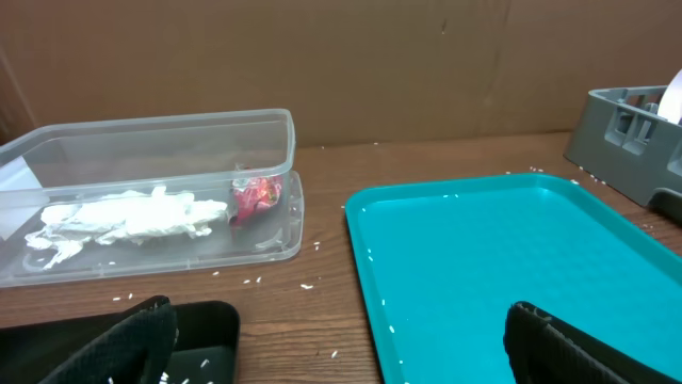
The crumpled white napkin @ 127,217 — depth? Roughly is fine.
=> Approx. 337 mm.
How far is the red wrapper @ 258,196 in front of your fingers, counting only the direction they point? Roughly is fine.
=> Approx. 228 mm.
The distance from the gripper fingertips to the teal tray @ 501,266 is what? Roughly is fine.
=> Approx. 297 mm.
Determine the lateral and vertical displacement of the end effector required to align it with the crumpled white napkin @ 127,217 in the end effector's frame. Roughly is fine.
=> 210 mm left / 97 mm down.
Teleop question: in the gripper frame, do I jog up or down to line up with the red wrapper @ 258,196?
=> Down.
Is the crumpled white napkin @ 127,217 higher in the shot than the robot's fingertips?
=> Yes.
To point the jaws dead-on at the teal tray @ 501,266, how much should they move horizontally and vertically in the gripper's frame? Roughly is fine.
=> 159 mm right / 144 mm down.
